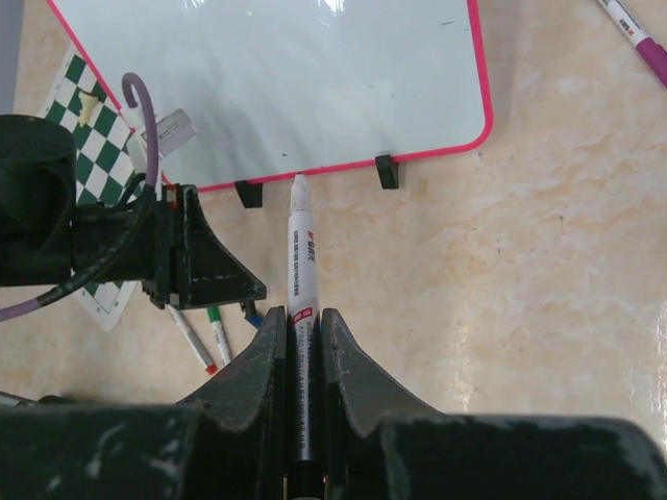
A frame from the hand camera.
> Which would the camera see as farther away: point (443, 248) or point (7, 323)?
Point (7, 323).
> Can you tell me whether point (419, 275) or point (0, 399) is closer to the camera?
Point (419, 275).
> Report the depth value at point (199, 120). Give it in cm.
~42.5 centimetres.
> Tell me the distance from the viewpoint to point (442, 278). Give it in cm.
~39.2 centimetres.
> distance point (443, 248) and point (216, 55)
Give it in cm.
~25.3 centimetres.
